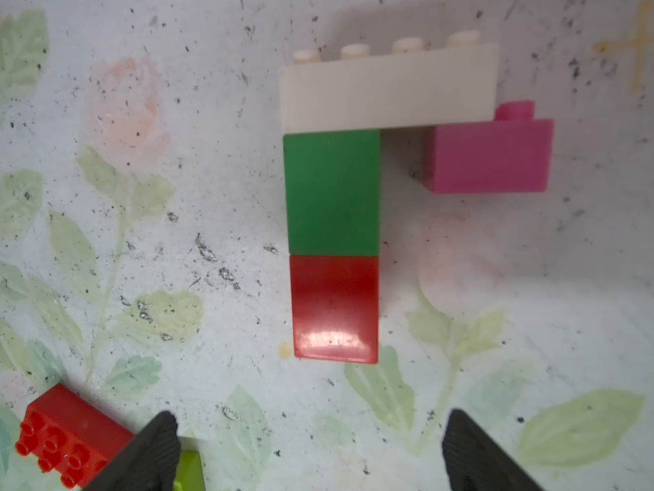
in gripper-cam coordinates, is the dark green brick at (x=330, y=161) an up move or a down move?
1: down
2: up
2
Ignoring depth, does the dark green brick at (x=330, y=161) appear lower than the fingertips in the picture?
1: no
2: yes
1
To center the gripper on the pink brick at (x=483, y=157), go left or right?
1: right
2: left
1
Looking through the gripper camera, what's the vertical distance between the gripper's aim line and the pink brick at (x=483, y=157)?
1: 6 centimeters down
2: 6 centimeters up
2
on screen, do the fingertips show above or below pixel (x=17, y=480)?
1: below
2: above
2
